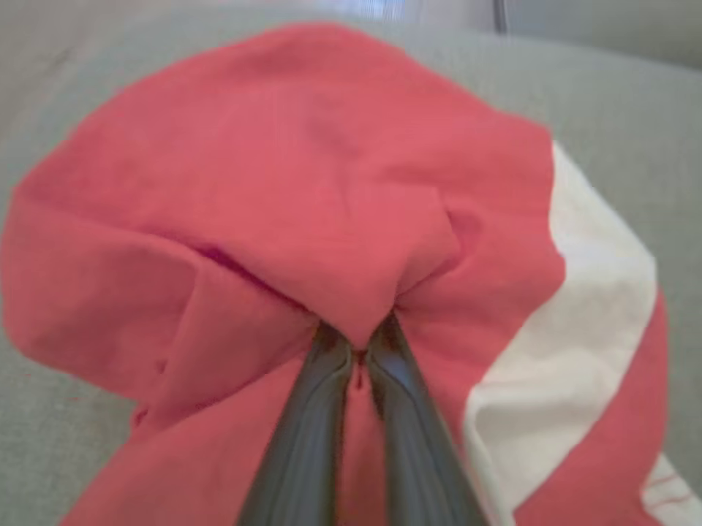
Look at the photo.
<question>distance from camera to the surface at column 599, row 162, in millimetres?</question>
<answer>around 174 millimetres</answer>
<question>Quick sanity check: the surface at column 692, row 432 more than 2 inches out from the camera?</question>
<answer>yes</answer>
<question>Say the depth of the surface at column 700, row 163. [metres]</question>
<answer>around 0.179 metres</answer>
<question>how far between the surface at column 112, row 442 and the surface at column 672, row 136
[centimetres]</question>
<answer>around 29.4 centimetres</answer>
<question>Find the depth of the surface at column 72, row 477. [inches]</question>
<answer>around 4.2 inches</answer>
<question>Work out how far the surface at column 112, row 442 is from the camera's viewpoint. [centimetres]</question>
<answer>around 11.2 centimetres</answer>
